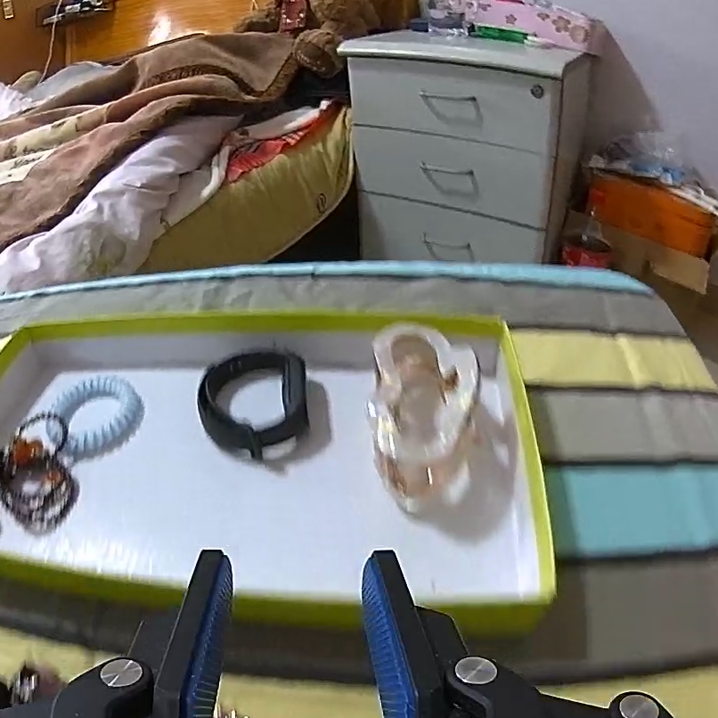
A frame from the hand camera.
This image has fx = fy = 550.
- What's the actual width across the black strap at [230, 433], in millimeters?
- Around 51 mm.
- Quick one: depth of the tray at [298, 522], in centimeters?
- Around 22.4 cm.
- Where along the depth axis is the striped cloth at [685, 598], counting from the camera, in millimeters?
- Around 175 mm.
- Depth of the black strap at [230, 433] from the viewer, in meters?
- Around 0.244 m.
